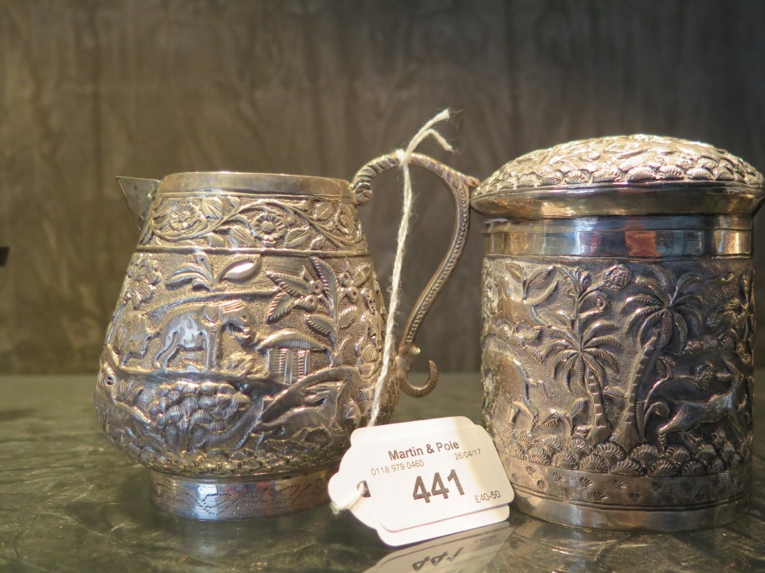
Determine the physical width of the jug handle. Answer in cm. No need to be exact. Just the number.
3

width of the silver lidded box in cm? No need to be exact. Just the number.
6

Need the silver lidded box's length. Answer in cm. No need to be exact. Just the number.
9

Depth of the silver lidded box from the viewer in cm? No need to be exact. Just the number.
23

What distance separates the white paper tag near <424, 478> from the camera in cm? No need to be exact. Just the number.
24

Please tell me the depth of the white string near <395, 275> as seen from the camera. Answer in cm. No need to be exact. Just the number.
26

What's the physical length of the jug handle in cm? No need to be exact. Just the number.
6

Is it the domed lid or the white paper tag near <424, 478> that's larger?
domed lid

